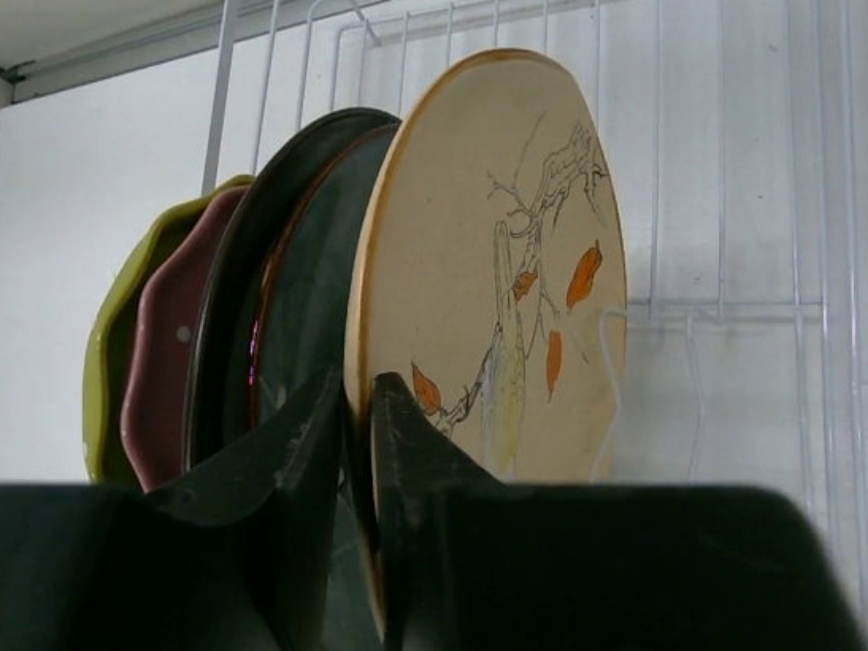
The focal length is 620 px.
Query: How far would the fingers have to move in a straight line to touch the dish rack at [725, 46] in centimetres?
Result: 32
